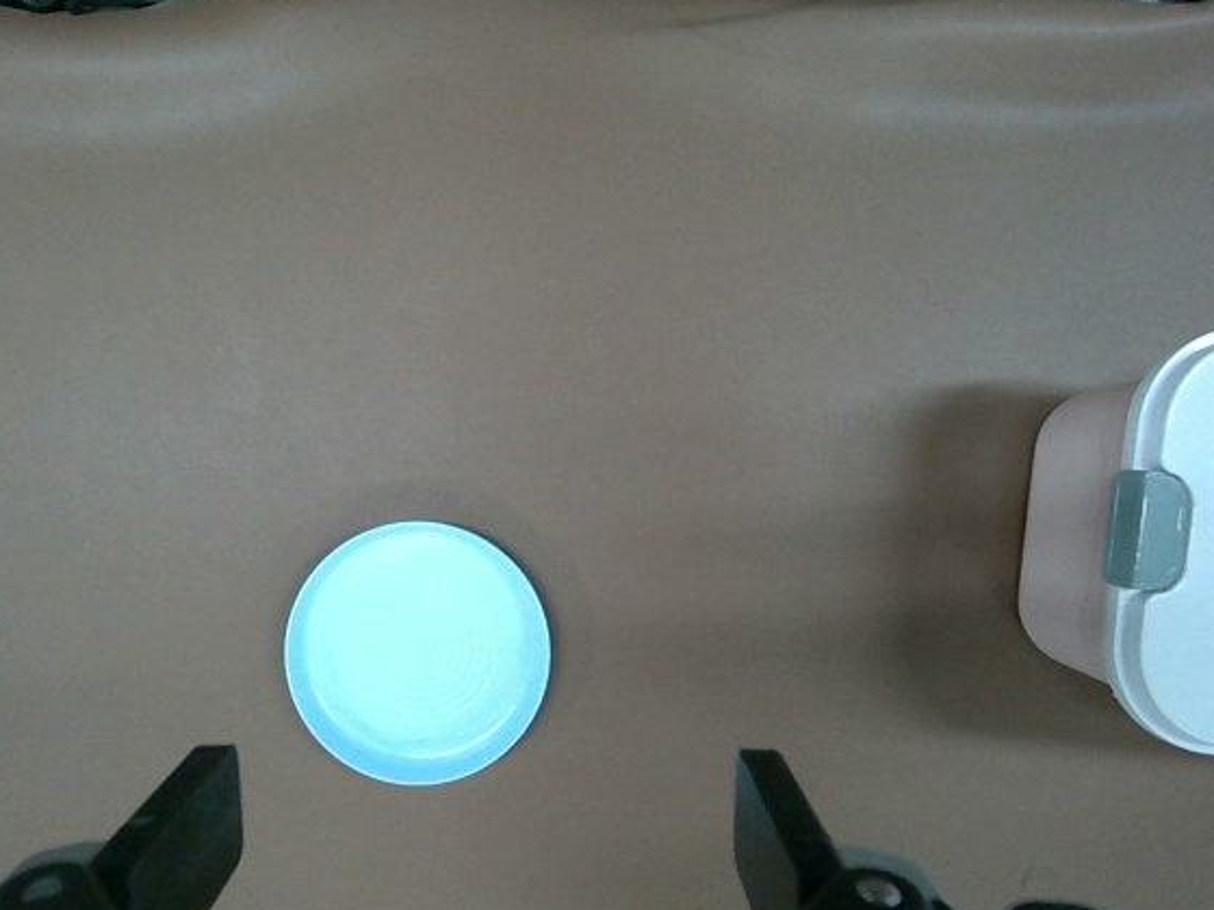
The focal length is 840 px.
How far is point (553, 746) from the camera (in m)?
0.61
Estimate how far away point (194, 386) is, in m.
0.60
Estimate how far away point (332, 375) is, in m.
0.61
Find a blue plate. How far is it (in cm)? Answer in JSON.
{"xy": [419, 648], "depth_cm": 60.2}
